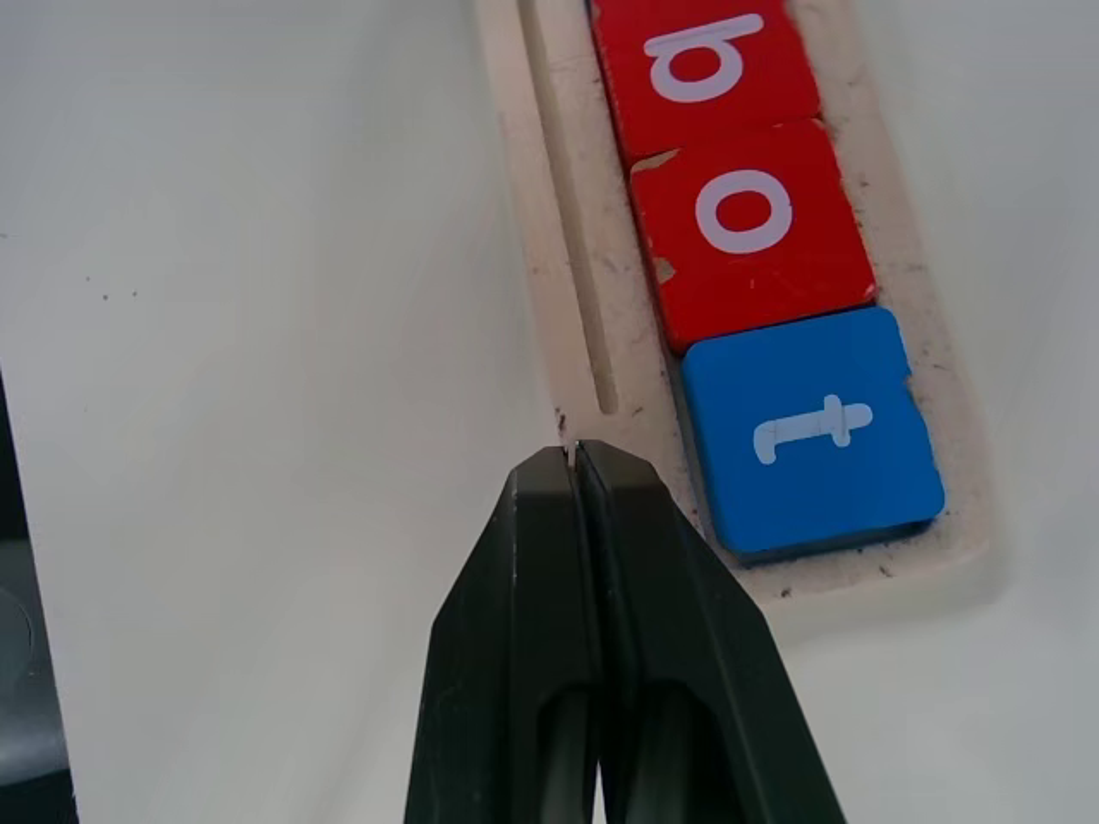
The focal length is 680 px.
* **the red block at (746, 222) measured width:** 3 centimeters.
* **the blue block at (811, 433) span across:** 3 centimeters.
* **the red block at (746, 222)–the blue block at (811, 433) distance:** 3 centimeters.
